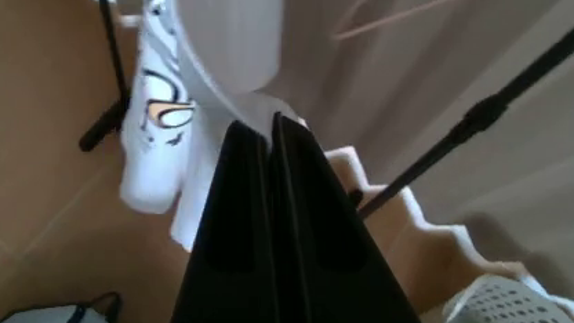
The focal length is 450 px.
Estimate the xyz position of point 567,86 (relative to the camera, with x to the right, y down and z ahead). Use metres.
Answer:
(0.496, -0.135, 0.851)

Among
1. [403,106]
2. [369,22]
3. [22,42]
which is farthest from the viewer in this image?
[22,42]

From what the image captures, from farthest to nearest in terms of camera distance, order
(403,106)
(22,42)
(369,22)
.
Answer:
(22,42) → (403,106) → (369,22)

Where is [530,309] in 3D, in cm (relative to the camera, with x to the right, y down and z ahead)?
(56.1, 34.4, 111.7)

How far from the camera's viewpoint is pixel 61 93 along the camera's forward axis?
4.452 ft

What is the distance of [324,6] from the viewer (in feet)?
3.191

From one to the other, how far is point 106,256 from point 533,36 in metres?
1.106

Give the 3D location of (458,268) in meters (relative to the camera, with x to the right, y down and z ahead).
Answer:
(0.503, 0.316, 1.402)

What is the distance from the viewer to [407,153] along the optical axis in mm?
1174

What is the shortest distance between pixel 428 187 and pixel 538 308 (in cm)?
39.8

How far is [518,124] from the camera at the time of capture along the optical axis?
98.1 cm

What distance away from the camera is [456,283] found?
1381 millimetres

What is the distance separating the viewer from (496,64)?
80.9cm

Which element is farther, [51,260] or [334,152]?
[334,152]

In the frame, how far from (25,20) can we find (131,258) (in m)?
0.911

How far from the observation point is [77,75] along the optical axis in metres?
1.391

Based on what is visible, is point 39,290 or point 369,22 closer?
point 369,22

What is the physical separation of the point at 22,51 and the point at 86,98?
0.929 ft

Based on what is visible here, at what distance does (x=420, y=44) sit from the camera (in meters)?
0.952

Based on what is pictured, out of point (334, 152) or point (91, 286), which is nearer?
point (91, 286)

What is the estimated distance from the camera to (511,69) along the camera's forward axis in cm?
78.9

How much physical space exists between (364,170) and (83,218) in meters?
0.845

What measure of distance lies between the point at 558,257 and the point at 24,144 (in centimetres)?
150.6
